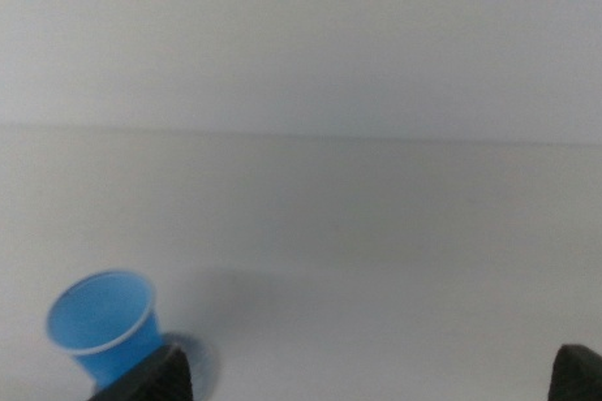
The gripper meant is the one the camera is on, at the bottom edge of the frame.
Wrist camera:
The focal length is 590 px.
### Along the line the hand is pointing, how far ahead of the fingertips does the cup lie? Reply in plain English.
Estimated 10.0 inches.

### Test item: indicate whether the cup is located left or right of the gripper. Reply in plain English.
Pretty sure it's left.

